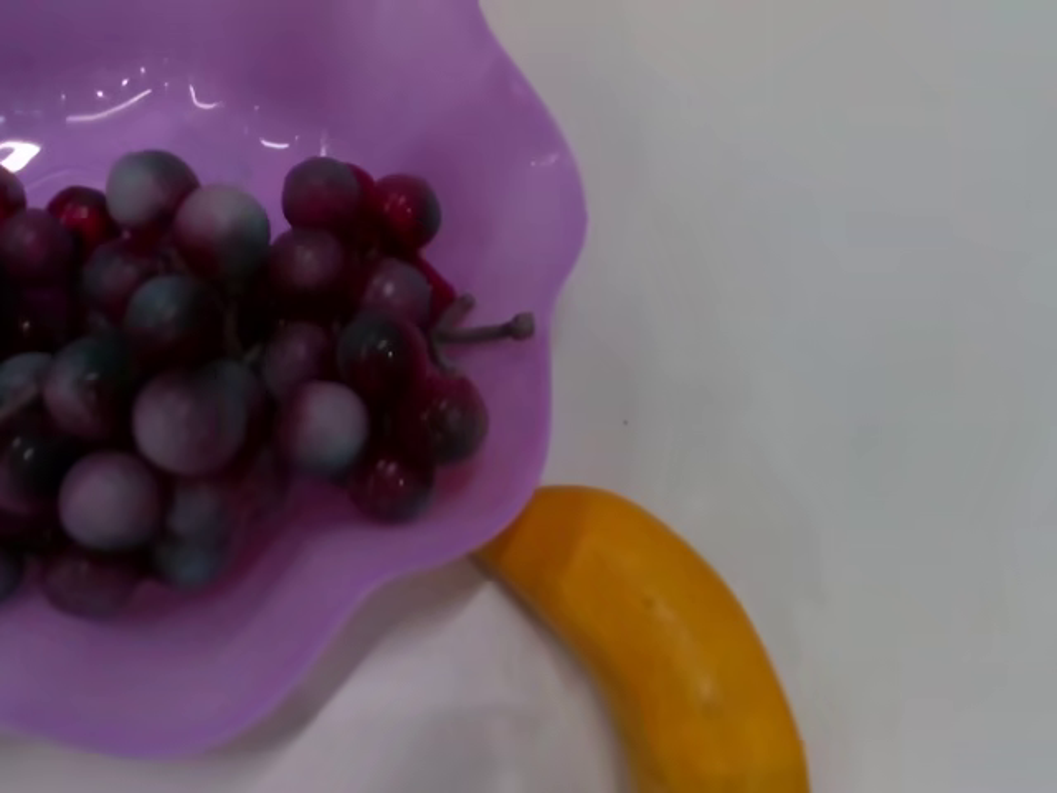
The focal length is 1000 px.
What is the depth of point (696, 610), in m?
0.22
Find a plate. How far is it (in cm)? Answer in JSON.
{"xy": [496, 132], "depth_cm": 24.3}
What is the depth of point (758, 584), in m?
0.26
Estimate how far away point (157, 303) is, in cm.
19.5
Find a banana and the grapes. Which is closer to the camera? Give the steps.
Banana: pixel (661, 646), depth ≈ 21.7 cm
Grapes: pixel (215, 382), depth ≈ 18.7 cm
Comparison: 18.7 < 21.7
Closer: grapes
